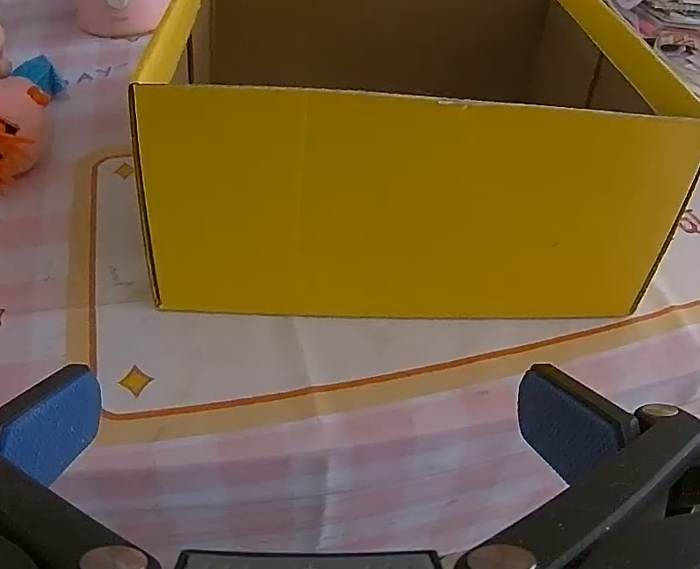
Q1. Out of the point at (692, 187) and the point at (576, 41), which one is the farther away? Reply in plain English.
A1. From the camera's viewpoint, the farther of the point at (692, 187) and the point at (576, 41) is the point at (576, 41).

Q2. what is distance of the point at (372, 46) to the camera
[centimetres] A rough figure will do. Reply in plain English.
A2. The range from the camera to the point at (372, 46) is 43 cm.

Q3. Kindly provide the distance between the point at (576, 41) and the point at (692, 187). [centimetres] A rough figure will do. Reply in plain English.
A3. The point at (692, 187) lies at a distance from the point at (576, 41) of about 15 cm.

Q4. The point at (372, 46) and the point at (266, 467): distance in centimetres? A rough figure will do. Reply in plain English.
A4. The distance of the point at (372, 46) from the point at (266, 467) is about 29 cm.

Q5. Less than 50 cm between the lens and the point at (266, 467)?
A5. Yes

Q6. What's the range from the camera to the point at (85, 13) in centimetres? A rough figure will do. Reply in plain English.
A6. The camera sees the point at (85, 13) at a depth of 49 cm.

